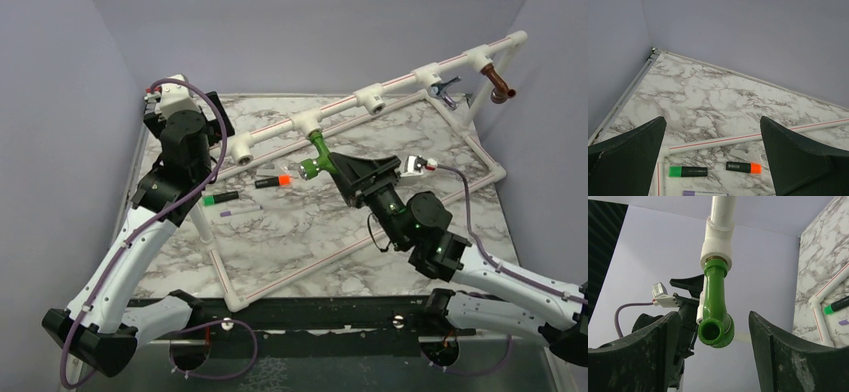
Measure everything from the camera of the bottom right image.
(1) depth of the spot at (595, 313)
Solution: The depth is 28.1 inches.
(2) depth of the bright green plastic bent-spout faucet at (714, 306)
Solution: The depth is 5.6 inches.
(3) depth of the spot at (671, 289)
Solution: The depth is 29.7 inches.
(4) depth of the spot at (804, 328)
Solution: The depth is 24.6 inches.
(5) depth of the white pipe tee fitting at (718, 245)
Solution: The depth is 6.9 inches.
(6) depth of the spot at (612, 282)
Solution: The depth is 29.5 inches.
